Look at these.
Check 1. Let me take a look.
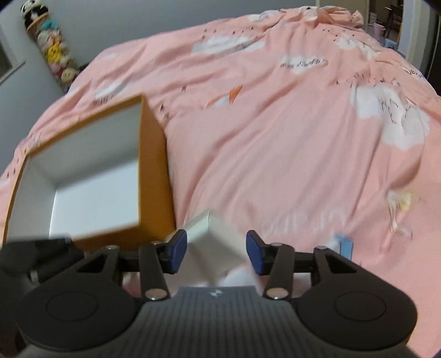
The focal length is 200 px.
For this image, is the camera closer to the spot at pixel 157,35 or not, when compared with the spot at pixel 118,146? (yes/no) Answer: no
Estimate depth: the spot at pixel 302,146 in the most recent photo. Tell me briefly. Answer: Around 9.0 in.
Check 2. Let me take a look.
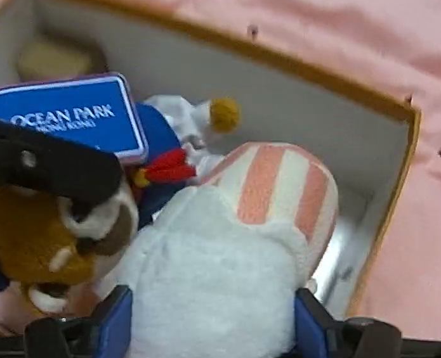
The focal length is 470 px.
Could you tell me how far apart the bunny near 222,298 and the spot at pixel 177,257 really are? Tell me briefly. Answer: About 0.8 in apart.
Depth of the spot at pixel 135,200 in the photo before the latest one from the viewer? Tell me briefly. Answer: 12.9 in, roughly.
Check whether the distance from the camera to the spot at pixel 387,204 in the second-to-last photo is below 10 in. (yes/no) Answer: yes
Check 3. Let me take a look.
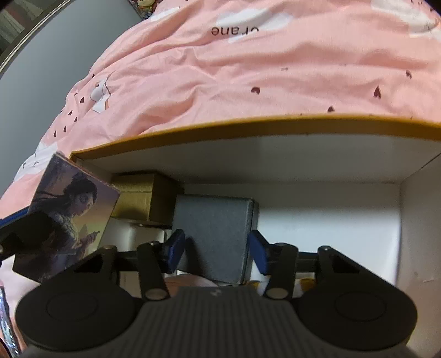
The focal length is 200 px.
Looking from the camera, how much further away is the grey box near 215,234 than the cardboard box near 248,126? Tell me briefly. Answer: It's 2.9 in farther away.
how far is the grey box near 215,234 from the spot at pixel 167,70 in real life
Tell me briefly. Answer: Looks like 10.8 in.
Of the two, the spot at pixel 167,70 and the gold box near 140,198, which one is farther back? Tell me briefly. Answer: The spot at pixel 167,70 is farther.
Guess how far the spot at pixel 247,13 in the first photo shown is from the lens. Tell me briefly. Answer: Approximately 53.2 in.
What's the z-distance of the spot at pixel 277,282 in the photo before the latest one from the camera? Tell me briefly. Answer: It's about 5.5 in away.
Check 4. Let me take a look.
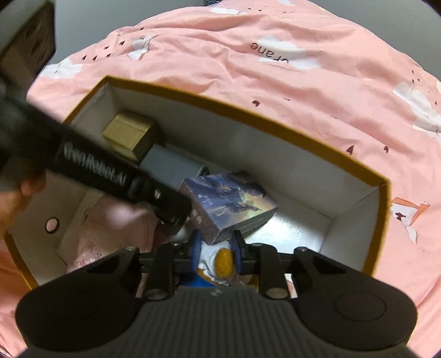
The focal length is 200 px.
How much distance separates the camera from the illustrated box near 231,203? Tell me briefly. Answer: Roughly 6.6 in.
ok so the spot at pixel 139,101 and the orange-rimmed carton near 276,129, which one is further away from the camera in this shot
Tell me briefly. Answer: The spot at pixel 139,101 is farther.
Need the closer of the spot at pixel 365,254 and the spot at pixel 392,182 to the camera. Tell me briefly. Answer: Should be the spot at pixel 365,254.
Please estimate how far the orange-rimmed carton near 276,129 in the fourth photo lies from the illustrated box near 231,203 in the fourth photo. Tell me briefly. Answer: That's roughly 2.7 in.
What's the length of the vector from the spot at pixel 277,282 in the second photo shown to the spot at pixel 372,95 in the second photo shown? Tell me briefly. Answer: They're about 6.6 in apart.
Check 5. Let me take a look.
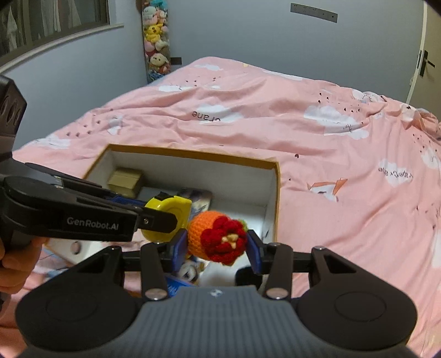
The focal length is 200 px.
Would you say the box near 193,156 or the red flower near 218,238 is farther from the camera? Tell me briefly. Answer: The box, by depth.
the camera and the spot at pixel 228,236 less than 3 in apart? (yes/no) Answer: no
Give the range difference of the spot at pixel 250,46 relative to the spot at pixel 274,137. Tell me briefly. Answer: About 43.6 in further away.
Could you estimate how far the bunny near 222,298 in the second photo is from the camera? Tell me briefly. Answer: I'd estimate 5.2 in.
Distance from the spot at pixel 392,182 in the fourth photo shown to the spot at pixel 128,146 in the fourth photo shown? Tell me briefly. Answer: I get 14.2 in.
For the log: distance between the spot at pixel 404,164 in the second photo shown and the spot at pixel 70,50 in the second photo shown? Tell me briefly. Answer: 10.4 in
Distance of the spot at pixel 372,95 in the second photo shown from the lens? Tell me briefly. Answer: Looks like 10.5 in.
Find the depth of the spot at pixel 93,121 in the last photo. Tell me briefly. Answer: That's 21.2 in.
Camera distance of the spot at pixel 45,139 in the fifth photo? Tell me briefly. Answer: Looks like 17.5 in.
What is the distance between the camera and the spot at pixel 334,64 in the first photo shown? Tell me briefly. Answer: Maybe 17.4 in.
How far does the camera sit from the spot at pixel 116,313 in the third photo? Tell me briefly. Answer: The depth is 1.8 in.
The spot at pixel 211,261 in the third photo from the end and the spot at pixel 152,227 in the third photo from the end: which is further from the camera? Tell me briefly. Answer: The spot at pixel 152,227 in the third photo from the end, I'd say.
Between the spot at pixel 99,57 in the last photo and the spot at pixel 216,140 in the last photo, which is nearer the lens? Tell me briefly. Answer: The spot at pixel 216,140 in the last photo, by the look of it.
